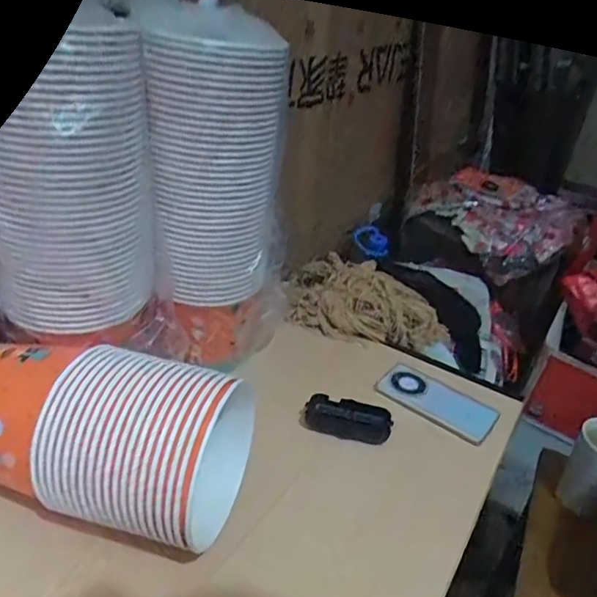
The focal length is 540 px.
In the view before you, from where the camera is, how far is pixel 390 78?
4.370 feet

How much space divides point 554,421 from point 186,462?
3.657 feet

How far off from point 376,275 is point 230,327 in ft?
1.03

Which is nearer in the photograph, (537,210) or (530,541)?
(530,541)

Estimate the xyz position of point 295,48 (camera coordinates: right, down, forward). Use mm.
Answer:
(-5, -495, 1078)

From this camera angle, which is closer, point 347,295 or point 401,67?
point 347,295

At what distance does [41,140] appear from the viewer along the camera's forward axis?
1.600 feet

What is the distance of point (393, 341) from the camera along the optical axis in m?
0.90

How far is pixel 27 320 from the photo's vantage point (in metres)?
0.59

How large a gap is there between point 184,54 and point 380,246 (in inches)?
42.98

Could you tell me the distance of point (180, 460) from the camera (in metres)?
0.51

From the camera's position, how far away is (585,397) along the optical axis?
4.128 feet

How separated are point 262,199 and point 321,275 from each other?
35.4 centimetres

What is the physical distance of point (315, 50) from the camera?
3.532 ft

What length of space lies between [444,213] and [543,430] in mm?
627

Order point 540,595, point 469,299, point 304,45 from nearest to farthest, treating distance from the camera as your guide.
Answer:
point 540,595, point 304,45, point 469,299

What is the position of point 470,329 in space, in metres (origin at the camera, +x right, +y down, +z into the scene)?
(0.368, 0.067, 1.150)

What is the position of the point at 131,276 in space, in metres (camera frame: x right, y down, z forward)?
(-0.183, -0.024, 0.598)

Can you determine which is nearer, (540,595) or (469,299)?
(540,595)

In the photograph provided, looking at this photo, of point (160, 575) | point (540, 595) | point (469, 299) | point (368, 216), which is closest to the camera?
point (160, 575)

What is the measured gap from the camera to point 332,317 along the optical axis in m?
0.87

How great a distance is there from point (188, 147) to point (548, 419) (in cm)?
114.8

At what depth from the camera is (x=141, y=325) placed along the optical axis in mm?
627
